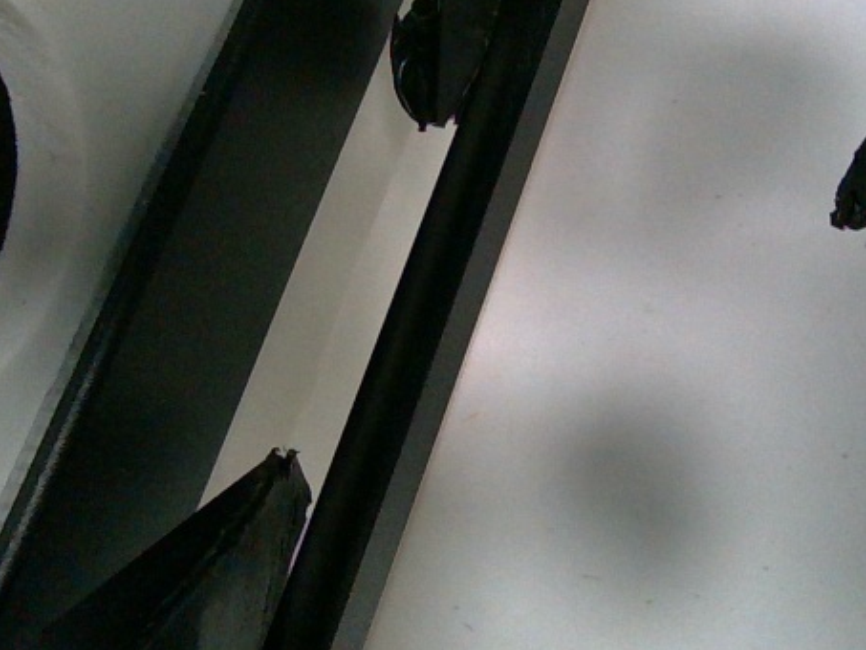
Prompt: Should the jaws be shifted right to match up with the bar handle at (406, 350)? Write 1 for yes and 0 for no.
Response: 0

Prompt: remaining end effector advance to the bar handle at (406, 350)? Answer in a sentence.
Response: The forward offset of the bar handle at (406, 350) from the gripper's fingertips along the tool axis is 10mm.

